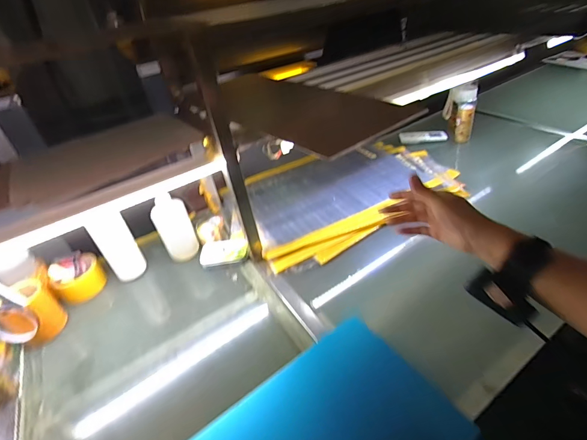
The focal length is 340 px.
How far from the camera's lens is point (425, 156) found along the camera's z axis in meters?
1.047

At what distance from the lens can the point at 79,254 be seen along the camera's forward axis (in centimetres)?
80.4

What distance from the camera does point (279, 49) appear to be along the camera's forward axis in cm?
162.3

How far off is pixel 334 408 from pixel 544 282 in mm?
418

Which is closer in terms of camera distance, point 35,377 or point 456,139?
point 35,377

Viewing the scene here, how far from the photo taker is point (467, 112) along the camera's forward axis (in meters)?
1.041

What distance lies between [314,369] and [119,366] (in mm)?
352

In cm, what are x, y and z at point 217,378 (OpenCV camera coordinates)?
(-13.5, 28.4, 63.7)

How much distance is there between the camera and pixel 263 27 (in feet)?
5.065

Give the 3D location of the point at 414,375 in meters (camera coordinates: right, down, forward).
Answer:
(0.205, 0.261, 0.580)

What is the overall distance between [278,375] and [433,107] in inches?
39.39

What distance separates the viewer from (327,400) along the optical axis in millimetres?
627

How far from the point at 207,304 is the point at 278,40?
132.7cm

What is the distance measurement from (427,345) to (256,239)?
1.570ft

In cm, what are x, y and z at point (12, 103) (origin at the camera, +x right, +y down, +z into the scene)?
(-101.3, -42.5, 125.3)

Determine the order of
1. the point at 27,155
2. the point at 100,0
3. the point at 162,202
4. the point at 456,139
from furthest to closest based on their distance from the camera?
the point at 100,0 → the point at 27,155 → the point at 456,139 → the point at 162,202

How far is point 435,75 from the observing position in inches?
31.18

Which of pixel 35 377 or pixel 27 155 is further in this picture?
pixel 27 155

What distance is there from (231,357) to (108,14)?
190.0cm

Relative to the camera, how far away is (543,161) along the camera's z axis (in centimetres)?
131.4

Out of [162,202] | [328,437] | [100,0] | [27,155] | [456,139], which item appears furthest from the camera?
[100,0]

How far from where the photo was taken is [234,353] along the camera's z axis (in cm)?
65.4

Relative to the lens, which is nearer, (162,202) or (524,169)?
(162,202)
